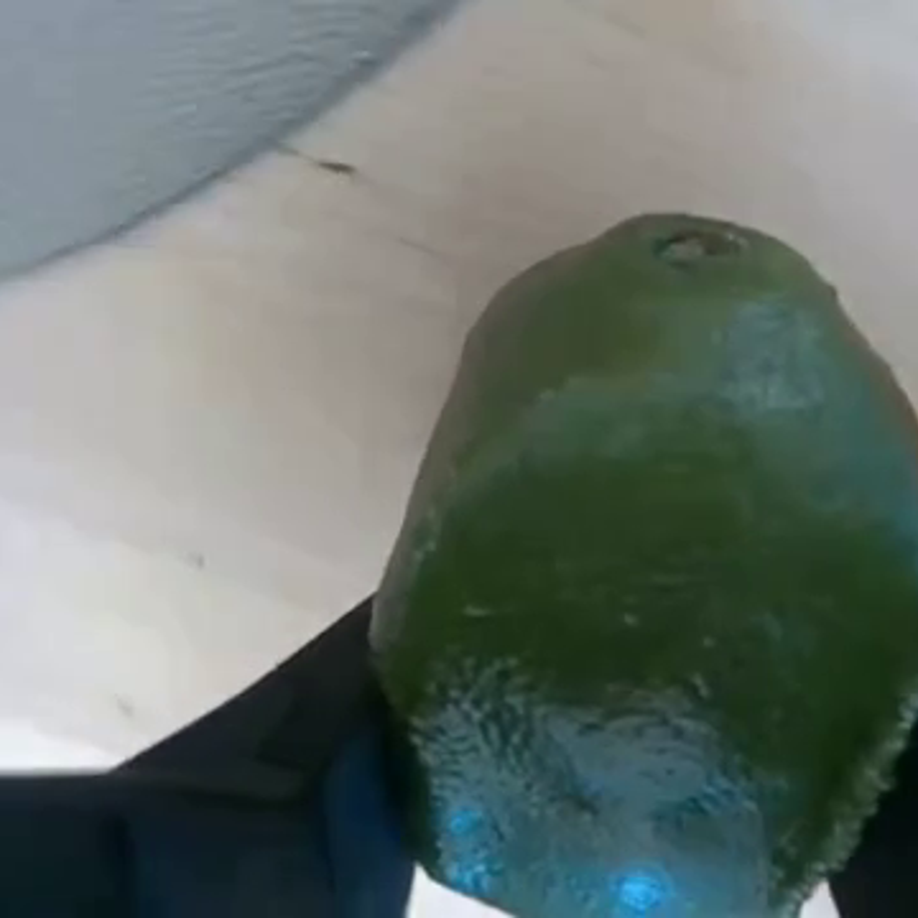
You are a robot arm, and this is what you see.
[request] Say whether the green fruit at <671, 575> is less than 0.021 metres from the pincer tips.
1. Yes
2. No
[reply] 2. No
